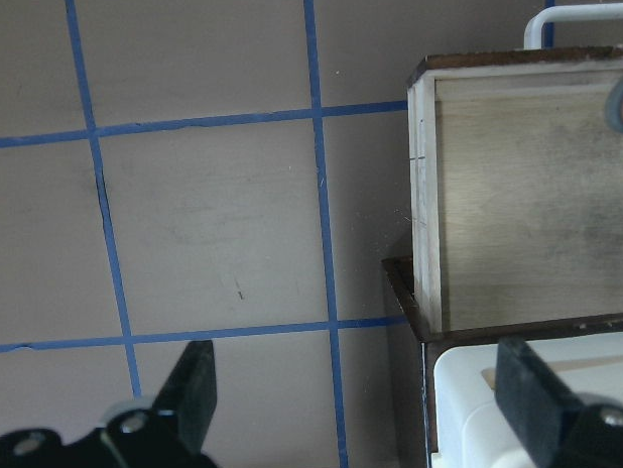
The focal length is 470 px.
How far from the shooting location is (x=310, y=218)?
512 millimetres

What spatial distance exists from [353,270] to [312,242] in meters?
0.06

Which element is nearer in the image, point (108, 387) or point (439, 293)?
point (439, 293)

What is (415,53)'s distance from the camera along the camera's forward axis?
47.5cm

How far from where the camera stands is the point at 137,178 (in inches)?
20.08

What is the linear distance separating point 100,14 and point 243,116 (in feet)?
0.57

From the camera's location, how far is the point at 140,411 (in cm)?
10.5

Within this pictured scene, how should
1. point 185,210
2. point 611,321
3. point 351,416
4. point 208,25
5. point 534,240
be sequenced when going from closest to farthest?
1. point 611,321
2. point 534,240
3. point 208,25
4. point 185,210
5. point 351,416

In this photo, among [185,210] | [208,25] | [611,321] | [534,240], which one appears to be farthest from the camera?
[185,210]

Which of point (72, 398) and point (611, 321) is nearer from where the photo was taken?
point (611, 321)

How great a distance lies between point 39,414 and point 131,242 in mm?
249

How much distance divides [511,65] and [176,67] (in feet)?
1.08

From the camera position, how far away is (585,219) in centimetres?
37.9

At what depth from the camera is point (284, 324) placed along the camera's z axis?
0.54 m

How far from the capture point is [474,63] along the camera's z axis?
0.991 feet

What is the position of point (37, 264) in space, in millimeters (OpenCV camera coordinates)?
(-307, 35, 534)

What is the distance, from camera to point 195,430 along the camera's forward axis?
0.405 ft

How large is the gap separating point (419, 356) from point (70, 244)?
408mm

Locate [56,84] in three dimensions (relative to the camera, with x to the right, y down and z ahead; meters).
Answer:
(-0.265, -0.156, 0.493)

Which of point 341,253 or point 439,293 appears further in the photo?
point 341,253

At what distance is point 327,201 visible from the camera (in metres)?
0.51

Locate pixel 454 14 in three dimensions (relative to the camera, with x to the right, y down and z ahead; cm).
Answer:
(14.3, -22.0, 46.6)

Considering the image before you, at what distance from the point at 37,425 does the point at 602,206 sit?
0.65 m
